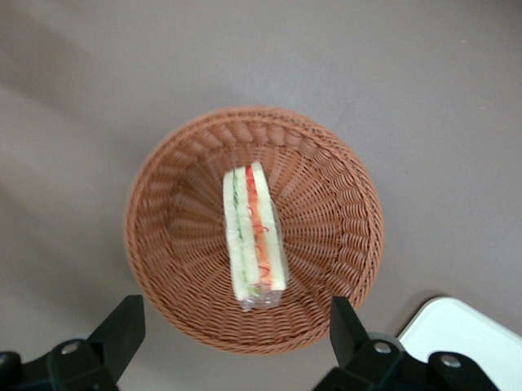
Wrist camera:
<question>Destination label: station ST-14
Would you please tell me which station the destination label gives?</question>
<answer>The destination label gives station ST-14.</answer>
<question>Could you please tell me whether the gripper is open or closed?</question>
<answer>The gripper is open, with its two black fingers spread well apart.</answer>
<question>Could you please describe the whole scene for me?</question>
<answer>A reddish-brown wicker basket sits on a plain grey surface, with a wrapped sandwich on white bread inside it. Two black gripper fingers reach in from the bottom edge, and part of a white object with rounded corners is visible at the lower right.</answer>
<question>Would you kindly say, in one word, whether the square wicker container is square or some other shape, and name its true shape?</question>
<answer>Round</answer>
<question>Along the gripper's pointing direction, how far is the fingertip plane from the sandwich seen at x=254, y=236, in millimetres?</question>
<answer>About 147 millimetres.</answer>
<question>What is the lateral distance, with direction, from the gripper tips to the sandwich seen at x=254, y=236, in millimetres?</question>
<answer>Right 4 millimetres.</answer>
